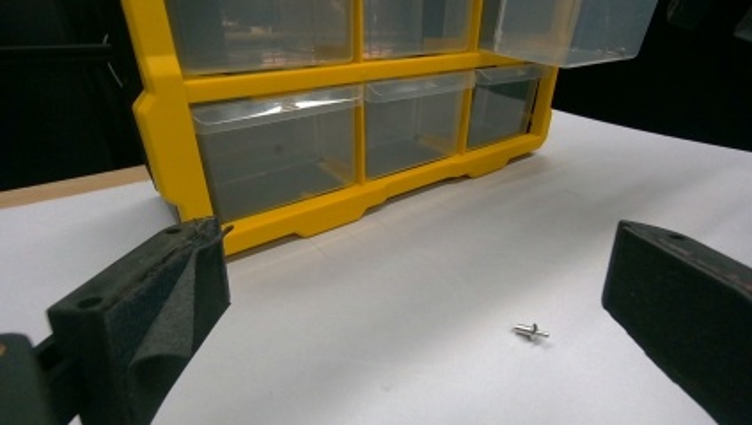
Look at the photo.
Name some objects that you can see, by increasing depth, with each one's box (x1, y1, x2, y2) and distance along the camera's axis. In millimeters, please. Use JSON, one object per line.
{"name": "clear plastic drawer", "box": [167, 0, 353, 74], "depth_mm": 209}
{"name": "small silver screw", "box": [513, 324, 550, 342], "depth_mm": 212}
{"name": "yellow drawer cabinet", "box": [122, 0, 557, 253], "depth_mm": 239}
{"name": "clear plastic drawer", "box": [192, 87, 362, 221], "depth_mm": 255}
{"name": "clear plastic drawer", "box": [364, 0, 472, 58], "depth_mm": 279}
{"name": "clear plastic drawer", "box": [481, 0, 658, 67], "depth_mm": 286}
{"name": "clear plastic drawer", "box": [364, 71, 472, 179], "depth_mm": 331}
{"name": "clear plastic drawer", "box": [466, 66, 550, 149], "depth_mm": 401}

